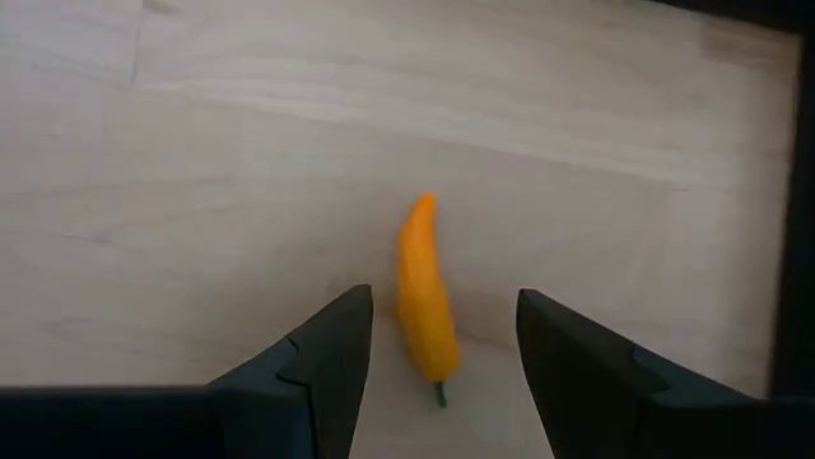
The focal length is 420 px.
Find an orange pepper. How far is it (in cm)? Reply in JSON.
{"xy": [427, 293], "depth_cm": 11.7}
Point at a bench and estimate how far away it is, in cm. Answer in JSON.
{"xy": [191, 152], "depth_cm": 12.1}
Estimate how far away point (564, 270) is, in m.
0.133
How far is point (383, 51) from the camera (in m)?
0.129
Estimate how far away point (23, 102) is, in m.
0.117
